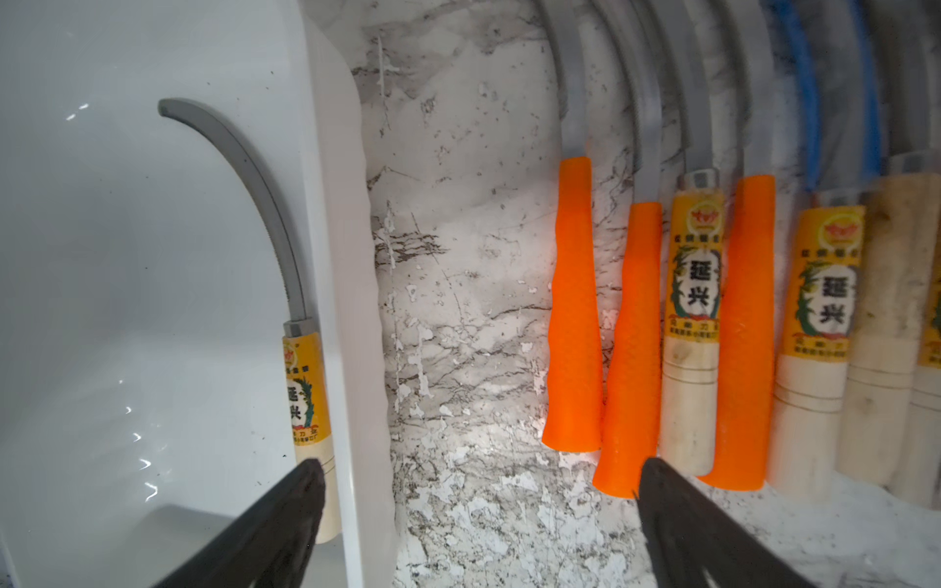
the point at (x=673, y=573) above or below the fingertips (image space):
Below.
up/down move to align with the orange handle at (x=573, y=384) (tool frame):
3 cm down.
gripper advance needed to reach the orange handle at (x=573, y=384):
7 cm.
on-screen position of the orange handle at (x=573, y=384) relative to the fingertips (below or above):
Above.
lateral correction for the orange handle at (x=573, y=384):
Right.
